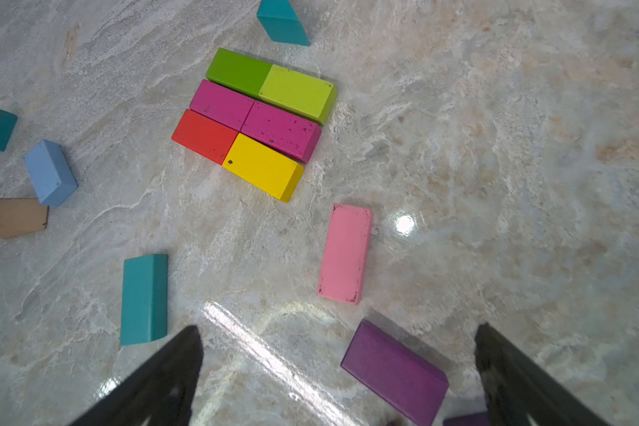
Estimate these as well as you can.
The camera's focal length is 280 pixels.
<question>Horizontal and vertical move so the jaws point at the purple block at (386, 366), in inches? A rough figure will do.</question>
<answer>Right by 1 inch; down by 3 inches.</answer>
<question>Is the target, the rectangle at (262, 166), left or right of where the fingers are?</question>
<answer>Left.</answer>
<question>tcp to the pink block at (342, 262) along the approach axis, how far
[inches] A rough figure will do.</question>
<answer>3 inches.</answer>
